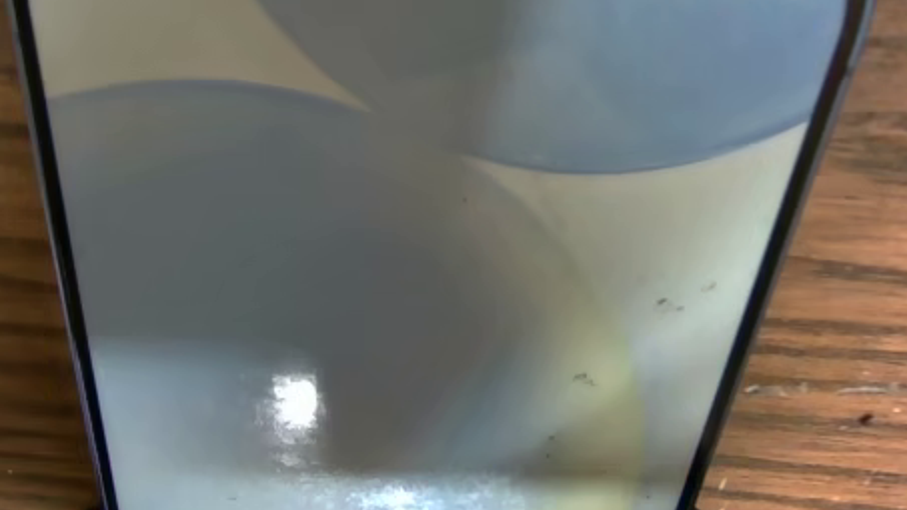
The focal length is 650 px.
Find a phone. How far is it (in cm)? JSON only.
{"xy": [429, 169], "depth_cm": 6.3}
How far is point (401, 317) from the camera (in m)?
0.070
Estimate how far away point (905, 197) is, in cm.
7.2
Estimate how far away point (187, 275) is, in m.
0.069
